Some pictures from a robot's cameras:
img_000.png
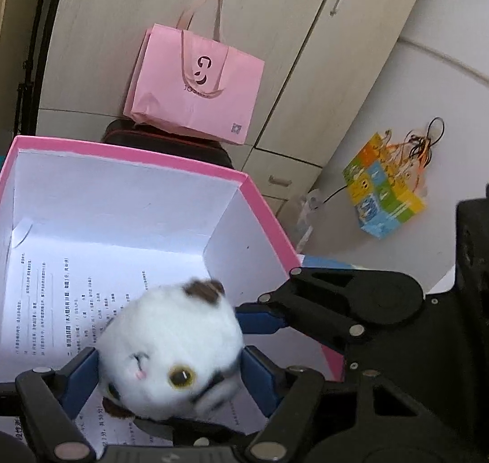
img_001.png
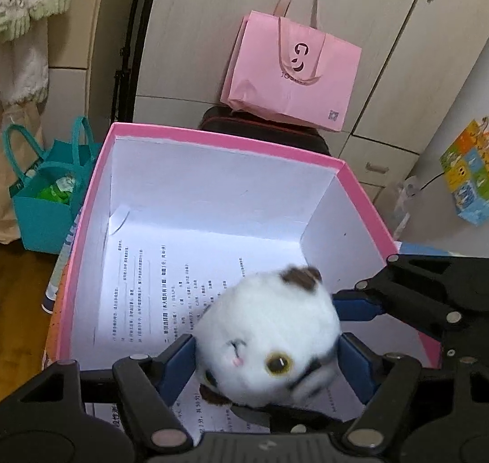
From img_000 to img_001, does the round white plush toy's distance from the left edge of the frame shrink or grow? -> Grow
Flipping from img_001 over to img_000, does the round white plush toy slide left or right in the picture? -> Left
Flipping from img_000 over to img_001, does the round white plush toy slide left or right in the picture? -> Right
